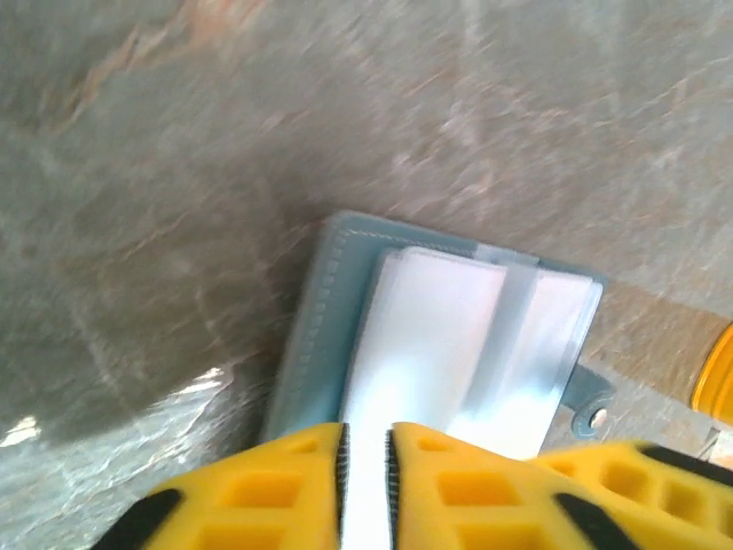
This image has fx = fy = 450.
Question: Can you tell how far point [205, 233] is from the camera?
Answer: 8.9 cm.

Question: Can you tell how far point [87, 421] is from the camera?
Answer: 8.8 cm.

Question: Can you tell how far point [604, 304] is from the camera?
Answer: 21.7 cm.

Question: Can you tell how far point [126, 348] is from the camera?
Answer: 8.7 cm.

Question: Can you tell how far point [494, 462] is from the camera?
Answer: 7.2 cm.

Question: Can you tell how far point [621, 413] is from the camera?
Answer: 29.3 cm.

